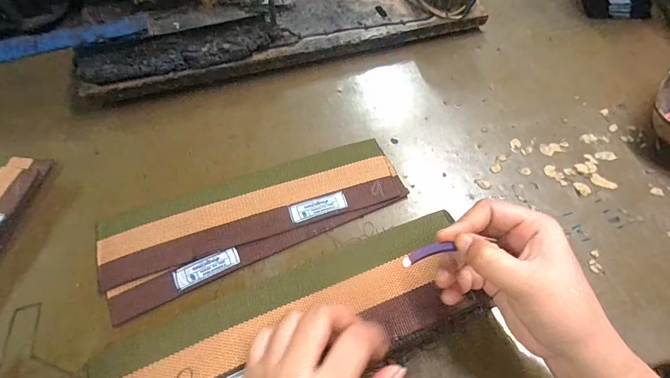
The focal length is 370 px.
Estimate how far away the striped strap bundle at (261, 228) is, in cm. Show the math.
Edges: (98, 278), (383, 152)
Physical size ~ 30.8 cm
Size in pixels = sqrt((383 - 98)**2 + (278 - 152)**2) = 312 px
Distance = focal length * physical size / size in pixels = 370 * 30.8 / 312 = 36.5 cm
